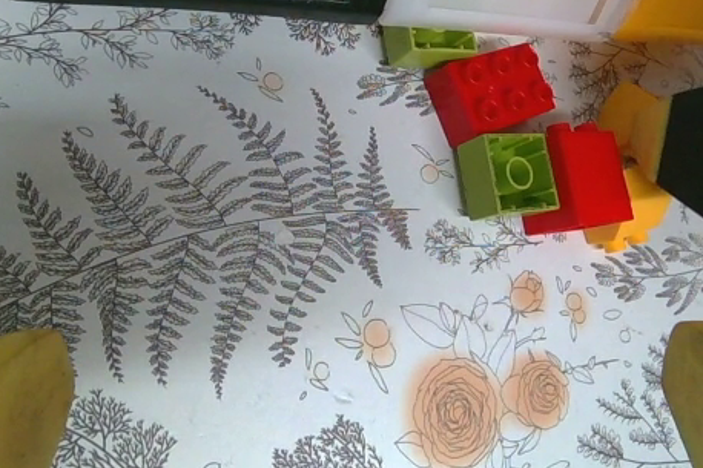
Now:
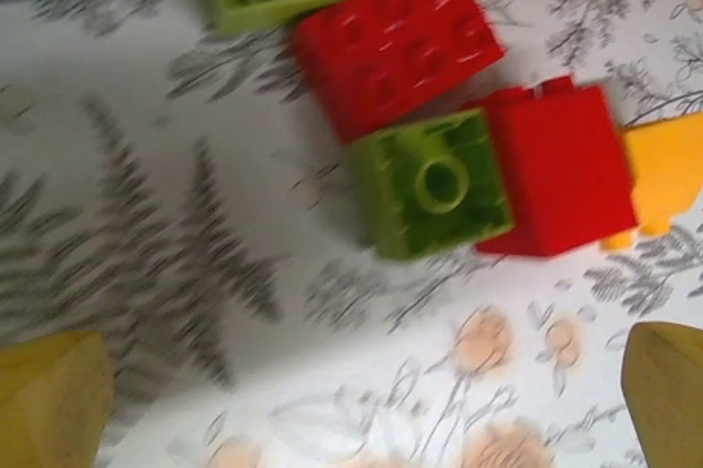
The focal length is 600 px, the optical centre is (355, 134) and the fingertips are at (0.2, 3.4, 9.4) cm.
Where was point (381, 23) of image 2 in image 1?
[491, 74]
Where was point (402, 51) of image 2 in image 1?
[502, 92]
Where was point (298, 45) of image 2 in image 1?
[429, 83]
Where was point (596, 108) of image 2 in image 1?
[610, 144]
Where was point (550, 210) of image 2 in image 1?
[583, 198]
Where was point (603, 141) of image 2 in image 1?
[614, 165]
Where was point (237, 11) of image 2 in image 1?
[419, 49]
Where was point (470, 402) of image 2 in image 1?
[518, 331]
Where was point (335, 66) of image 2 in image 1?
[464, 93]
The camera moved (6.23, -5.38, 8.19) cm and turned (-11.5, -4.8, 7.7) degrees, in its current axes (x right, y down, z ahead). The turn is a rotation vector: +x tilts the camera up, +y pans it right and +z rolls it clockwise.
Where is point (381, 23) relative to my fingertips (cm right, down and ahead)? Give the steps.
Same point in image 1: (491, 74)
Lens distortion: small
Without the rotation = (491, 74) rotated by (11.5, 4.8, -7.7) degrees = (534, -77)
Disparity in x = 534 - 381 = 153 px
Pixels from centre = 534 - 355 = 179 px
Depth = (focal length × move right - pixels from centre × move ahead) / disparity = (600 × 6.23 - 179 × 8.19) / 153 = (3738 - 1466.01) / 153 = 2271.99 / 153 = 14.8 cm
Right of the camera = (x - centre x) × depth / focal length = (381 - 355) × 14.8 / 600 = 0.6 cm
Down from the camera = (y - centre y) × depth / focal length = (23 - 134) × 14.8 / 600 = -2.7 cm
Offset = (right, down, depth) - fingertips = (0.6, -2.7, 14.8) - (0.2, 3.4, 9.4) = (0.4, -6.1, 5.4) cm
Between the fingers? no
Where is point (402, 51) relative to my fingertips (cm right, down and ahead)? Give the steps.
Same point in image 1: (502, 92)
Lens distortion: small
Without the rotation = (502, 92) rotated by (11.5, 4.8, -7.7) degrees = (548, -59)
Disparity in x = 548 - 402 = 146 px
Pixels from centre = 548 - 355 = 193 px
Depth = (focal length × move right - pixels from centre × move ahead) / disparity = (600 × 6.23 - 193 × 8.19) / 146 = (3738 - 1580.67) / 146 = 2157.33 / 146 = 14.8 cm
Right of the camera = (x - centre x) × depth / focal length = (402 - 355) × 14.8 / 600 = 1.2 cm
Down from the camera = (y - centre y) × depth / focal length = (51 - 134) × 14.8 / 600 = -2.0 cm
Offset = (right, down, depth) - fingertips = (1.2, -2.0, 14.8) - (0.2, 3.4, 9.4) = (1.0, -5.4, 5.4) cm
Between the fingers? no
